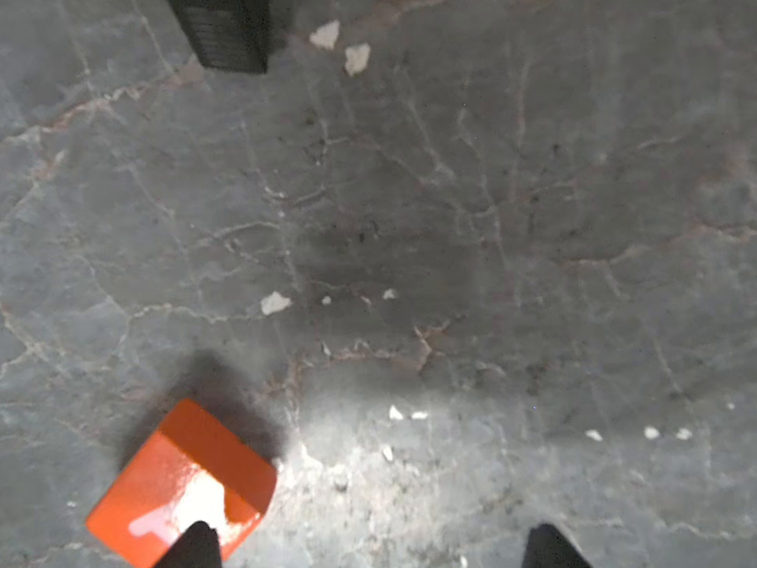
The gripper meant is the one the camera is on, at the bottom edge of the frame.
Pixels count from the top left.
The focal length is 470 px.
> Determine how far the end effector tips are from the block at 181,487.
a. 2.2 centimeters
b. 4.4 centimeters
b. 4.4 centimeters
